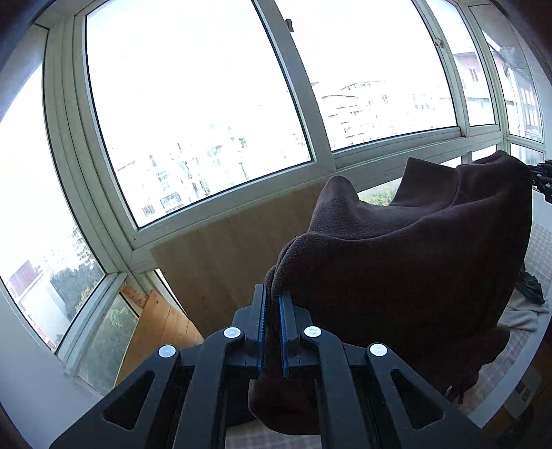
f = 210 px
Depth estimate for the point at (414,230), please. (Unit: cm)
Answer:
approximately 12.0 cm
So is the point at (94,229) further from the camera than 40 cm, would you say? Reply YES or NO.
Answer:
YES
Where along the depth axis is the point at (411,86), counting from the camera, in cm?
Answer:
approximately 52.0 cm
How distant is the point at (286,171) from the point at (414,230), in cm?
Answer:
approximately 46.6 cm
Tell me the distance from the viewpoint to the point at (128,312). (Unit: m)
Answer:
approximately 0.552 m
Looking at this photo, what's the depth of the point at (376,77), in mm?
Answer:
approximately 501 mm
